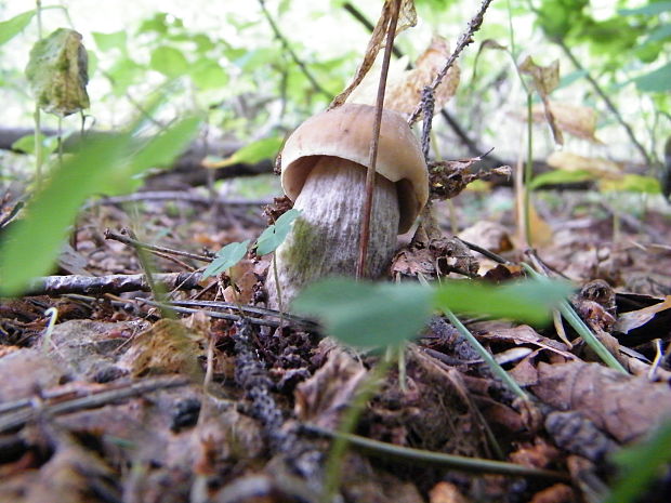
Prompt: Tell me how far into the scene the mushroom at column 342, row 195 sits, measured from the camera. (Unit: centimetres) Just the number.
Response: 27

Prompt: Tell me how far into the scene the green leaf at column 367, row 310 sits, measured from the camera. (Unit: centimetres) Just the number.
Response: 14

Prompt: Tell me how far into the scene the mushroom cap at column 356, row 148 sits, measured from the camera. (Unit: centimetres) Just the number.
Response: 25

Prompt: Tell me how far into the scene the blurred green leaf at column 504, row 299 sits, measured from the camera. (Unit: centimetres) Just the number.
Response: 13

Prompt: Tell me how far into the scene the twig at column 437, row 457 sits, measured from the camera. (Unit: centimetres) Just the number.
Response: 17

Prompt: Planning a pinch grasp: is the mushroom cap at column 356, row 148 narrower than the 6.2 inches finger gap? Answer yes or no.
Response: Yes

